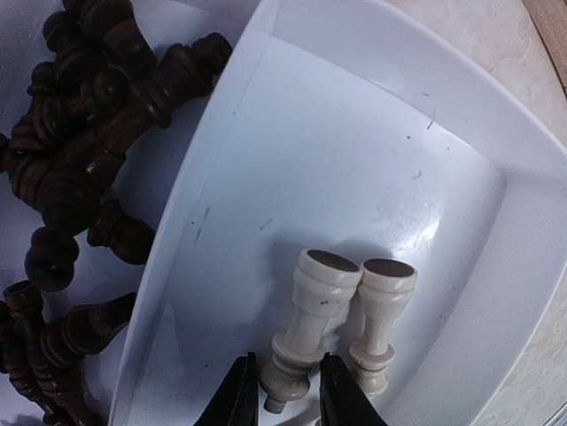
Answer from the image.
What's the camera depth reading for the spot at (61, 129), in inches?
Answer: around 2.6 in
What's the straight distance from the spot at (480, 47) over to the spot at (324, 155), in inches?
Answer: around 3.1 in
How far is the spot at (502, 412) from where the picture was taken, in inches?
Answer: around 4.9 in
